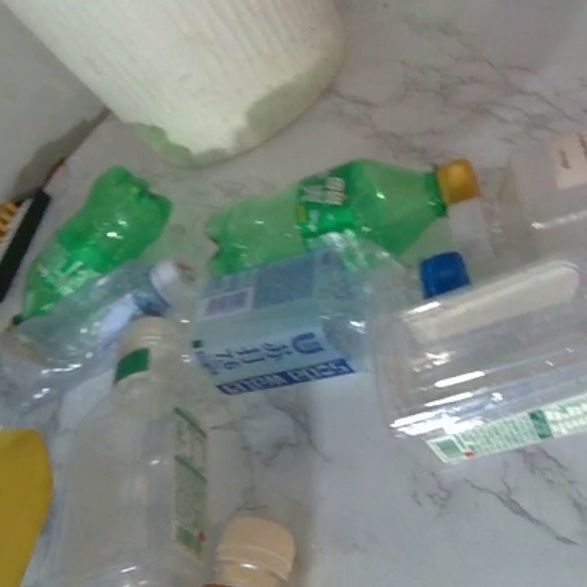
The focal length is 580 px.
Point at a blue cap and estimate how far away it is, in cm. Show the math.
Position in the image: (442, 273)
Edges: (421, 280), (464, 266)
Size in pixels = √((464 − 421)² + (280 − 266)²) = 45 px
True size ≈ 2.1 cm
Depth = focal length × true size / size in pixels = 580 × 2.1 / 45 = 27.1 cm
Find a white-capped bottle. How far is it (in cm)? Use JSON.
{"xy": [558, 347], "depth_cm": 20.3}
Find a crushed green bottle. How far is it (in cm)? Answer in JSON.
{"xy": [380, 201], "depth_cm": 30.3}
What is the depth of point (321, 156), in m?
0.438
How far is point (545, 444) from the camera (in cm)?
23.6
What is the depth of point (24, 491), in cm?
8.7
